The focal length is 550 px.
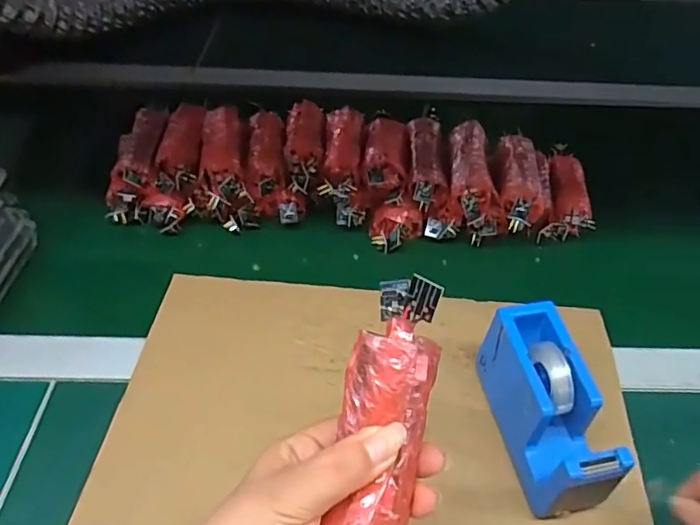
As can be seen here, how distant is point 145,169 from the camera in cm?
55.5

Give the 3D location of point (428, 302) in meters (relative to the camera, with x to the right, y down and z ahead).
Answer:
(0.037, 0.019, 0.258)

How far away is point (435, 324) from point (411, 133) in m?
0.221

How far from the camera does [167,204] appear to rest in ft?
1.866

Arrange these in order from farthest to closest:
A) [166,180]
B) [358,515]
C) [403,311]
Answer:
[166,180], [403,311], [358,515]

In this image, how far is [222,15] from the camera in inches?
36.61

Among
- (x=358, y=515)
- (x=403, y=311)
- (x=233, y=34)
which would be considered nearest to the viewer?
(x=358, y=515)

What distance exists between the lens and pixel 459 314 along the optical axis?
489mm

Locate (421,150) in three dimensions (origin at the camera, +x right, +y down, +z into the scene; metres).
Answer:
(0.075, -0.117, 0.574)

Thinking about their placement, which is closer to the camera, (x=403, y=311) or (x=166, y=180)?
(x=403, y=311)

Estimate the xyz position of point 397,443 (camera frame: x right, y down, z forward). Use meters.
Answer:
(0.020, 0.077, 0.236)

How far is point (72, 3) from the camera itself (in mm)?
756

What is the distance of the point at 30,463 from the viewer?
410 mm

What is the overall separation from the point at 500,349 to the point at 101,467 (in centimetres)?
29.8

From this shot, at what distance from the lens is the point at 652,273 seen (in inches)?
43.81

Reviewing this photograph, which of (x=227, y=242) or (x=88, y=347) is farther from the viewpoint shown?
(x=227, y=242)

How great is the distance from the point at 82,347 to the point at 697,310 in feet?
3.480

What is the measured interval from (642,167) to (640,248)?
0.585 feet

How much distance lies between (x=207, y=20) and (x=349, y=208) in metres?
0.544

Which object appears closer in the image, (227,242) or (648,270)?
(227,242)

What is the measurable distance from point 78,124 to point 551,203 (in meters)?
0.717

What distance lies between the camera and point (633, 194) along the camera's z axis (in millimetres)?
1180

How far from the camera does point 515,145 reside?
0.573 m
